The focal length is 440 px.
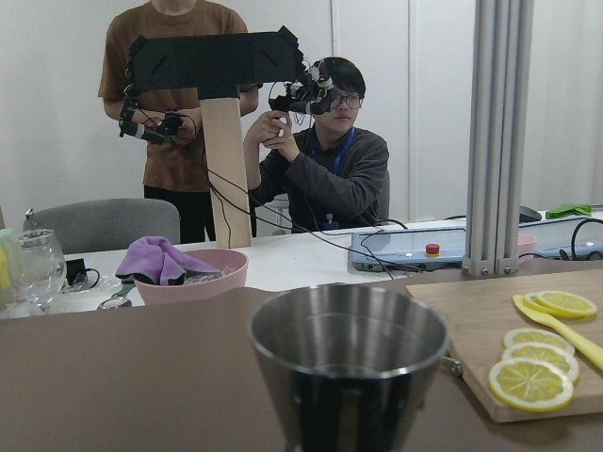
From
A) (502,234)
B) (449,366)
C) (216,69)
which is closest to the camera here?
(449,366)

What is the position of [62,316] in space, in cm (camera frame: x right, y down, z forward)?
(-31.5, 11.6, 57.5)

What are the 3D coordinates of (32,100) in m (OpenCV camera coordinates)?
(-1.365, -0.650, 2.211)

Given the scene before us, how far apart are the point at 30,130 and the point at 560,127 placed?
2844mm

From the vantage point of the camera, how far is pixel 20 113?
7.275 ft

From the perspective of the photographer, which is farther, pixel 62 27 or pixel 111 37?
pixel 62 27

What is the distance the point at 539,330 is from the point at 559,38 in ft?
8.35

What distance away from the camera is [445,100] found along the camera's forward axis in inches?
97.32

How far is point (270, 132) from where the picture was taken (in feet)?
4.08

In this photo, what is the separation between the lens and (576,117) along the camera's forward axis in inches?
91.55

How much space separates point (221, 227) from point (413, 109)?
1.67m

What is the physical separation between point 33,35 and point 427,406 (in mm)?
2524

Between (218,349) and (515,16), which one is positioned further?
(515,16)

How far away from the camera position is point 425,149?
8.296 feet

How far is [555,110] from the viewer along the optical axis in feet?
8.07

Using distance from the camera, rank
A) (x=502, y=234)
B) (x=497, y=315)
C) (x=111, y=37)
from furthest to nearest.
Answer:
(x=111, y=37)
(x=502, y=234)
(x=497, y=315)

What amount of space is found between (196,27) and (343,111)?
0.64 metres

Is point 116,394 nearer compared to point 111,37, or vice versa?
point 116,394

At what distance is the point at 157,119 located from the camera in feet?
4.69

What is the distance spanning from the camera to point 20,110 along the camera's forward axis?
7.268ft

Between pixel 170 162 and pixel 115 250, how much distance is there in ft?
1.41

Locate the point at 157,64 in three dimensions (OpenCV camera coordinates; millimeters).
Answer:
(-355, -404, 1077)

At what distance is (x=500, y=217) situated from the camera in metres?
0.58
